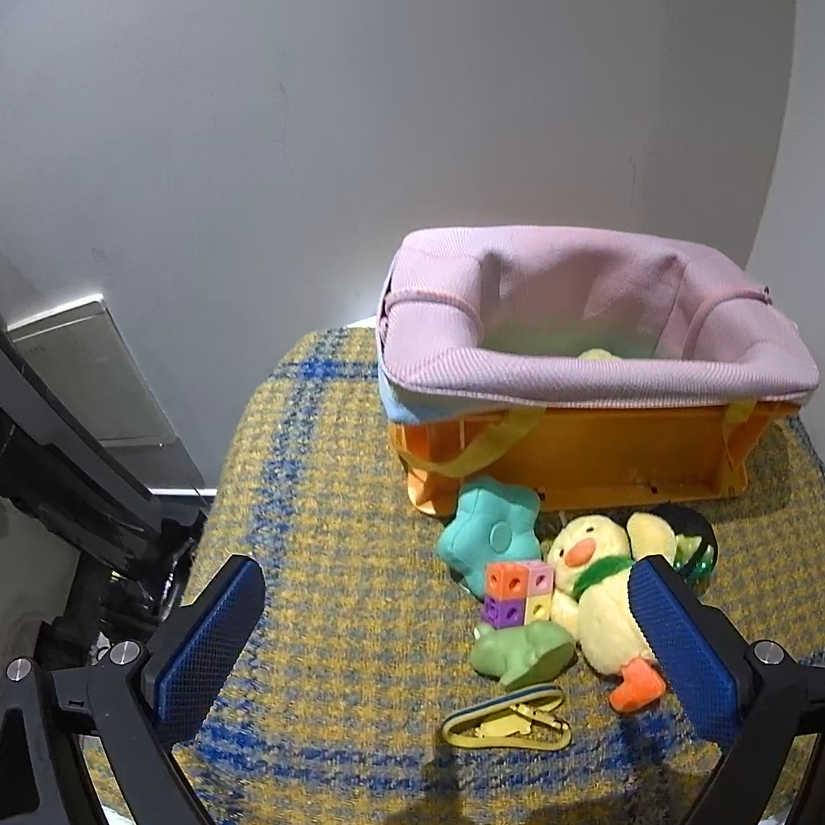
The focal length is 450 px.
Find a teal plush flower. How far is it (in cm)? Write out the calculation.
Location: (488, 532)
Edge pixels: (441, 561), (538, 496)
Size in pixels = √((538 - 441)² + (561 - 496)²) = 117 px
Physical size ≈ 7.9 cm
Distance = focal length · physical size / size in pixels = 450 · 7.9 / 117 = 30.4 cm
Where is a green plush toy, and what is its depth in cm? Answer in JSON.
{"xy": [524, 656], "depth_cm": 22.1}
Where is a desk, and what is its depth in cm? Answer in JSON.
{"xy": [336, 522], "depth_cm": 32.9}
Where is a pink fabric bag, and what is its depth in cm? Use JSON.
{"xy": [596, 383], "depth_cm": 22.3}
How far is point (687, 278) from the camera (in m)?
0.31
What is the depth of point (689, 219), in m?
0.44
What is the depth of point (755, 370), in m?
0.22
